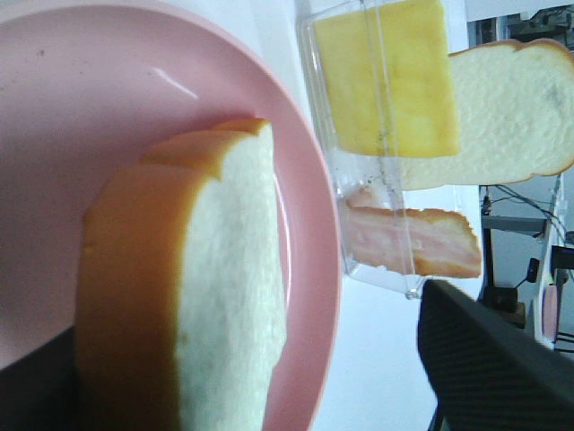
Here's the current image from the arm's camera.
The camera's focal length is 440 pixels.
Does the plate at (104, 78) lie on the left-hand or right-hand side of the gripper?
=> left
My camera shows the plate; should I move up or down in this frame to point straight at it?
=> up
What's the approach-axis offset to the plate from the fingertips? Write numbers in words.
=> five centimetres
